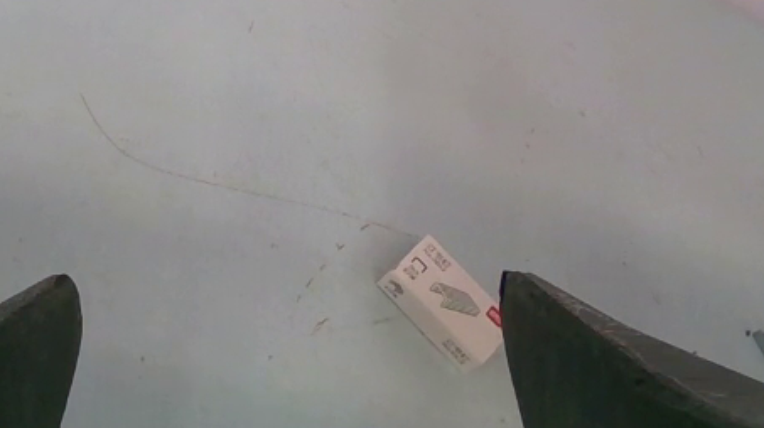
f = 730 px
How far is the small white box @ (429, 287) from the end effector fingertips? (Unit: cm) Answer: 16.9
